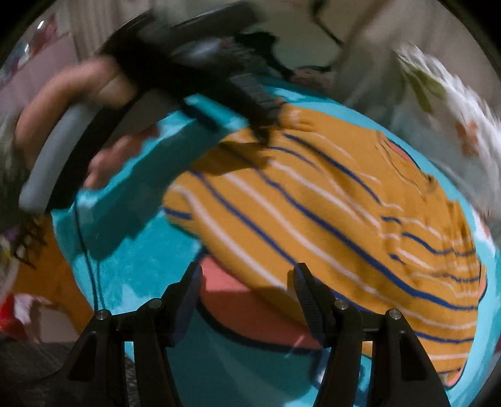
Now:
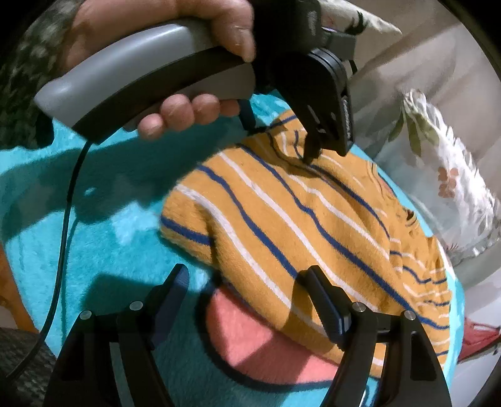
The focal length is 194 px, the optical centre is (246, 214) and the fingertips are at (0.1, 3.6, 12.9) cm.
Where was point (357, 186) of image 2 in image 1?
[341, 155]
